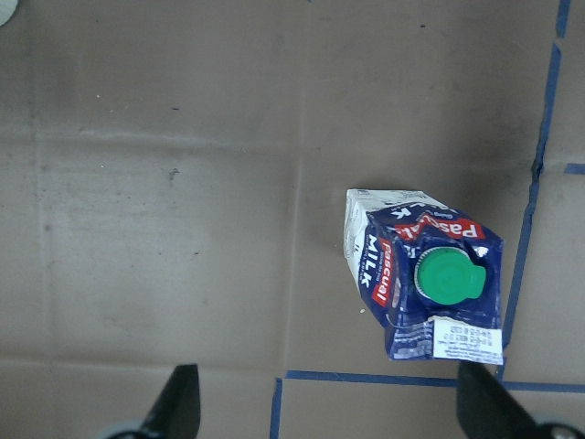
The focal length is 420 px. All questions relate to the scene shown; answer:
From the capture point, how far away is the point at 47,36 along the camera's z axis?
38.7 centimetres

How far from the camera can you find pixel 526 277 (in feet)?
1.440

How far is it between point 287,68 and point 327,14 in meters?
0.059

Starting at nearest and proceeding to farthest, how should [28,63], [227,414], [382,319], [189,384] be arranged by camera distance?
[189,384]
[382,319]
[28,63]
[227,414]

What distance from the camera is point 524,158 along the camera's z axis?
1.357 ft

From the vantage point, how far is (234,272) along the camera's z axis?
43.6 centimetres

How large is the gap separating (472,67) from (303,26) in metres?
0.162

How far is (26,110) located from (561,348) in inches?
23.55

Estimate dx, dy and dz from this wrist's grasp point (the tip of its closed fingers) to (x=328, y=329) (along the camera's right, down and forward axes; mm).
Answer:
(25, 57, 289)

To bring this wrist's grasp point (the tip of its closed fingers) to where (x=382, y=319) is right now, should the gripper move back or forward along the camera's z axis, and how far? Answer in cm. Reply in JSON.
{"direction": "forward", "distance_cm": 11.0}

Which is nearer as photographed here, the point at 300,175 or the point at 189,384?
the point at 189,384

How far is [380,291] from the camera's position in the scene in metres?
0.279

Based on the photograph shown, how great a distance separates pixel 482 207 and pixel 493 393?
335 millimetres

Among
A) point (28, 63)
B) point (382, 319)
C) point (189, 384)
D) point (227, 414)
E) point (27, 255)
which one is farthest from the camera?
point (227, 414)

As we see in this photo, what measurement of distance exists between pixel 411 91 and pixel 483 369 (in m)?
0.318

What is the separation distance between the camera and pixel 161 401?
0.120m

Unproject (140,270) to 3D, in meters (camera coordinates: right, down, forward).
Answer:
(-0.157, 0.050, 0.434)

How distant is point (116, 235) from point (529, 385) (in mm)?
470

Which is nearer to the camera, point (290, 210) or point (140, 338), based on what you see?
point (290, 210)

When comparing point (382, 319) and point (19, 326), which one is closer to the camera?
point (382, 319)

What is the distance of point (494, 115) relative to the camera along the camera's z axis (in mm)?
405

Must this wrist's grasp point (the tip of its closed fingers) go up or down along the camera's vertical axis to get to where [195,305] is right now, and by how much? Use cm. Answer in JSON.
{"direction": "down", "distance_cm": 3.0}

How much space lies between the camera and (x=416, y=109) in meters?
0.403

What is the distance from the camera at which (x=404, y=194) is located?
403 mm

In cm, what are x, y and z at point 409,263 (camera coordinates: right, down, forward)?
(6.5, 2.4, 23.8)

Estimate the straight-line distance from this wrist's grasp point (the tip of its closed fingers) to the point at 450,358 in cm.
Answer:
11.8

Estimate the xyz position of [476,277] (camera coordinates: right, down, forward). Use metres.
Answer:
(0.102, 0.031, 0.236)
